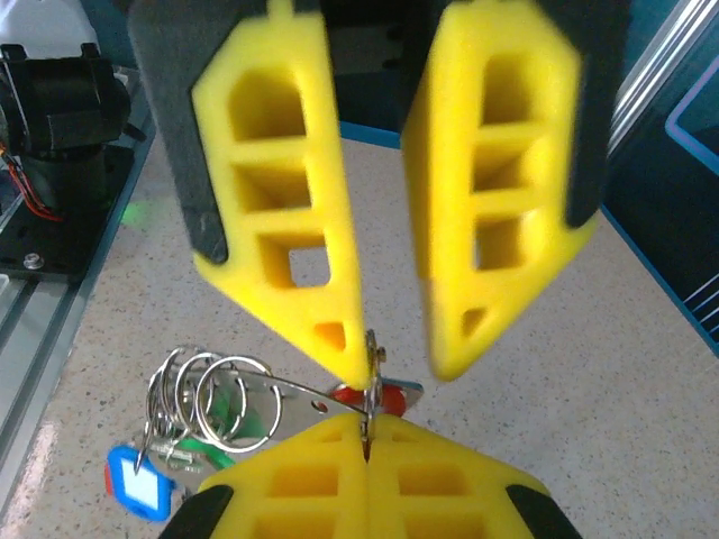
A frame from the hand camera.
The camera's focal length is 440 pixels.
Point (438,303) is at a depth of 7.6 centimeters.
Out of point (201,203) and point (551,289), closest to the camera is point (201,203).
In camera coordinates, point (487,53) has a depth of 6.1 centimeters.
Between point (324,330) and point (47,465), the one that lies farther from the camera is point (47,465).
Measured from the camera, point (504,467) is 6.8 centimeters away.
